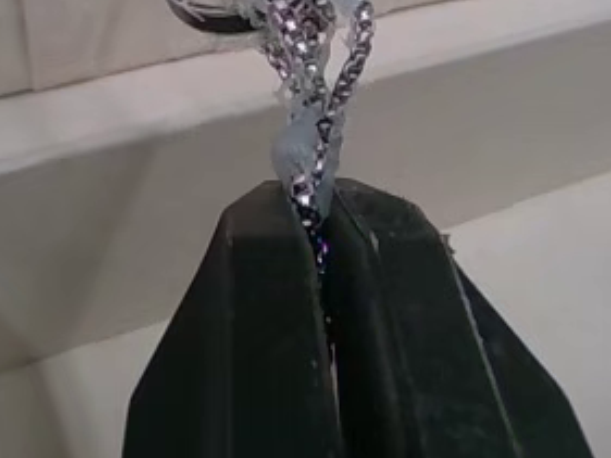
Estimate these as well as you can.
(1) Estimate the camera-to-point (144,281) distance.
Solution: 6.6 in
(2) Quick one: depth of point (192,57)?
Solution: 6.7 in
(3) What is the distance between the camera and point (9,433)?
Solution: 6.3 in
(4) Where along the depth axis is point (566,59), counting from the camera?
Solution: 7.6 in
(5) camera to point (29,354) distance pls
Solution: 6.6 in
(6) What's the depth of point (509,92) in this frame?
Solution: 7.5 in
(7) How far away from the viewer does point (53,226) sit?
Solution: 5.9 in
